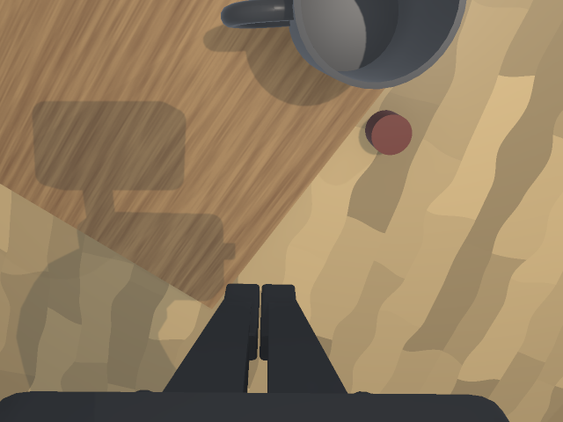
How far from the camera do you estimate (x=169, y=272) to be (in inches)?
13.57

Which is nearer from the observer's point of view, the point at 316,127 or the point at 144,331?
the point at 316,127

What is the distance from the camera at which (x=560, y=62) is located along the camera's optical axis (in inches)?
11.53

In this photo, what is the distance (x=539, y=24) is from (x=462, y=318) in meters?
0.23

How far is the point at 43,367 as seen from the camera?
378 millimetres

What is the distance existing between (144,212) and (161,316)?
9.4 cm

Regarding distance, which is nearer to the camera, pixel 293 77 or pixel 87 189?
pixel 293 77

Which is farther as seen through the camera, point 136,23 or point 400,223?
point 400,223

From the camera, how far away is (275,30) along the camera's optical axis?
0.28 meters

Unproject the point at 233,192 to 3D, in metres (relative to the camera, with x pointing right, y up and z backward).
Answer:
(-0.036, 0.013, -0.322)

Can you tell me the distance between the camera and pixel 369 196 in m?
0.33

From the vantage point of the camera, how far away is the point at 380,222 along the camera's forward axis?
33.3 cm

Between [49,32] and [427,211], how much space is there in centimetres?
29.1

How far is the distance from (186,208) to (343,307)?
0.15 metres

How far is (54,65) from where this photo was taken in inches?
11.38

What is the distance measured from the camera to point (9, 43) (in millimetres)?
284

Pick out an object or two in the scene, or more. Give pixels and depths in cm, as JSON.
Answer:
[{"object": "mug", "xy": [359, 34], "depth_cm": 28.0}, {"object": "cylinder", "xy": [388, 132], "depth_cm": 28.6}]

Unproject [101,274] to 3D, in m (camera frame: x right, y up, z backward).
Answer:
(-0.144, -0.051, -0.347)
